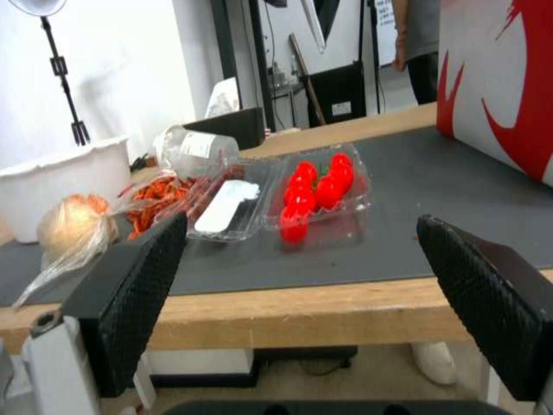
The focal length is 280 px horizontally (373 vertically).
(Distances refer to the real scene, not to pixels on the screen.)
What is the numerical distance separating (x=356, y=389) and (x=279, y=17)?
228.3 centimetres

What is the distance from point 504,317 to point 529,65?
11.54 inches

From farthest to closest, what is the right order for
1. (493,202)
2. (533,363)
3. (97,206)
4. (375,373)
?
(375,373) > (97,206) > (493,202) > (533,363)

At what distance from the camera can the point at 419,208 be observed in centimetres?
30.9

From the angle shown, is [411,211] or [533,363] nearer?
[533,363]

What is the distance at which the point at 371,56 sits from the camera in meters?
2.414

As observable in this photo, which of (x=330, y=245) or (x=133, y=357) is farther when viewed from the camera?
(x=330, y=245)

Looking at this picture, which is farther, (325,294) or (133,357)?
(325,294)

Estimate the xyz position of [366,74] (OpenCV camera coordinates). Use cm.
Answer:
(78.7, -87.2, 246.0)

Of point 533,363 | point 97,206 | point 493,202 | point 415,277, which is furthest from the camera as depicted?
point 97,206

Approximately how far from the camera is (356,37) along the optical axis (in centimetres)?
239.7

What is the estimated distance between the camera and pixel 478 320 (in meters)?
0.087

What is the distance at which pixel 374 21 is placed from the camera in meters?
2.242

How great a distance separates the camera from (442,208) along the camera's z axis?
0.979ft

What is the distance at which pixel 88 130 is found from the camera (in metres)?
0.970

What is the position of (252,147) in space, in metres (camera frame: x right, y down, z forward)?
(-0.068, -0.122, 0.767)

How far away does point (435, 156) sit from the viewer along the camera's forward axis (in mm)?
419

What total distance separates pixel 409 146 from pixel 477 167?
0.134 meters

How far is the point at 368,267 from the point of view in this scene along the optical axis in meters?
0.243

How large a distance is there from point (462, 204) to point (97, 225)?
428 mm

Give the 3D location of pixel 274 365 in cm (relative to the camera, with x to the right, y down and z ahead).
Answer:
(-1.2, 50.3, 118.0)

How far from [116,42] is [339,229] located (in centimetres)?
89.5

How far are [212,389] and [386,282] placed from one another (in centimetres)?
113.4
